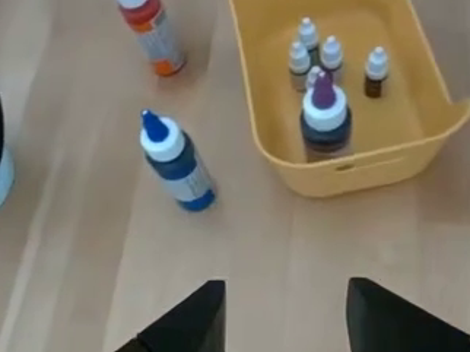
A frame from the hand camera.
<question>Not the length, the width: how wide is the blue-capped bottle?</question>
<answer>approximately 32 millimeters</answer>
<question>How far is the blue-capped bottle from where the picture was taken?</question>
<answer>approximately 314 millimeters</answer>
